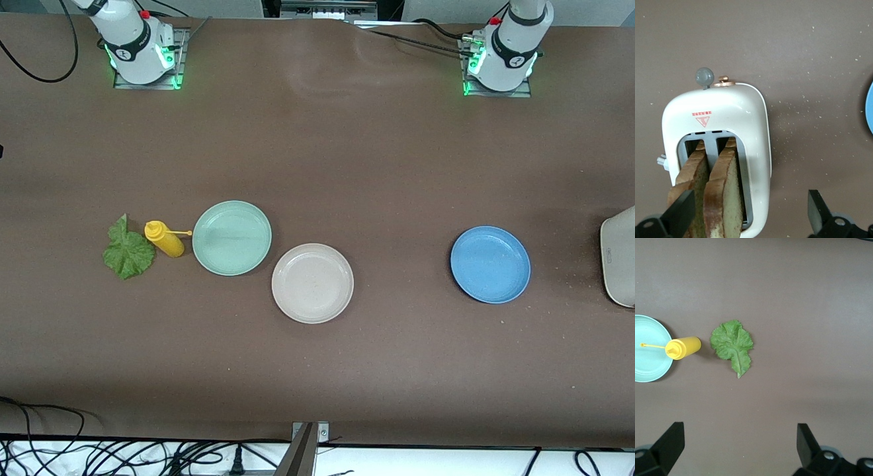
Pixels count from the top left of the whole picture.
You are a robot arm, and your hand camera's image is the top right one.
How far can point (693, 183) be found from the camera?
0.206m

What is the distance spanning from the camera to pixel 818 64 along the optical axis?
1.197ft

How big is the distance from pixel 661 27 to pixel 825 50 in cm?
31.5

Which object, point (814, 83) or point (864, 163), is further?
point (864, 163)

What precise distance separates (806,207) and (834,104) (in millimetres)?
240

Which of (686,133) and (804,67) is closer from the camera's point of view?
(686,133)

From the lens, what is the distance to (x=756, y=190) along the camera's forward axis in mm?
252

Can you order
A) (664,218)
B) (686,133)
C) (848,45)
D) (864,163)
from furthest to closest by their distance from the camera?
(864,163) > (848,45) > (686,133) > (664,218)

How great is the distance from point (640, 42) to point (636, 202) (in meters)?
0.361

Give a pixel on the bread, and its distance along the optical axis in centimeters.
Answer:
(715, 190), 18.8 centimeters

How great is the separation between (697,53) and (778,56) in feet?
0.517

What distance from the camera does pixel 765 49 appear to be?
369mm

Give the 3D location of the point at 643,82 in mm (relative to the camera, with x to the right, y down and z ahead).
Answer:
(-225, -75, 402)

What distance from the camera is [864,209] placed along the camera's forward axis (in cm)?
41.9

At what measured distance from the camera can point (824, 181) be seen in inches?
16.28

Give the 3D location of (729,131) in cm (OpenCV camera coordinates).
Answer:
(-2.9, 1.5, 23.8)

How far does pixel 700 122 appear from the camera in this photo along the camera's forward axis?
238 millimetres

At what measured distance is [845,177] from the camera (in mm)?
408
